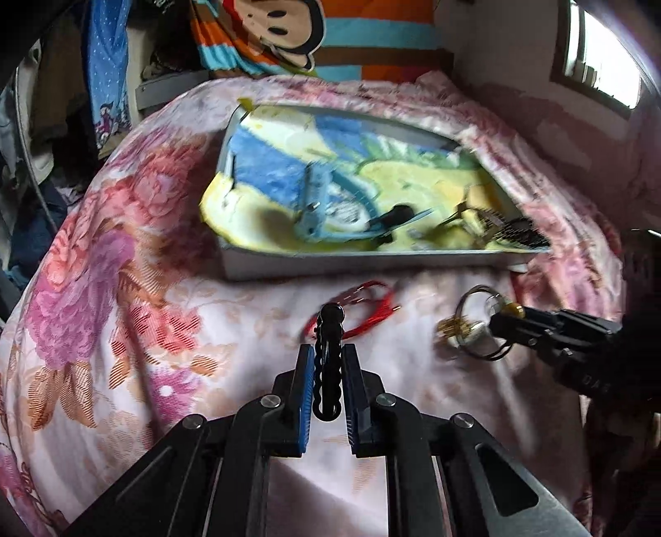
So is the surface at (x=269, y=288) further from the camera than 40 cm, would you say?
no
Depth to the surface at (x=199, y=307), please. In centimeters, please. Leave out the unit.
13
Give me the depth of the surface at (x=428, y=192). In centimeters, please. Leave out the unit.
26
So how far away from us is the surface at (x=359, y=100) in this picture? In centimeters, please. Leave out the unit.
71
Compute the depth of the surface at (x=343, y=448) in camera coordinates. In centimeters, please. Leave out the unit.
11
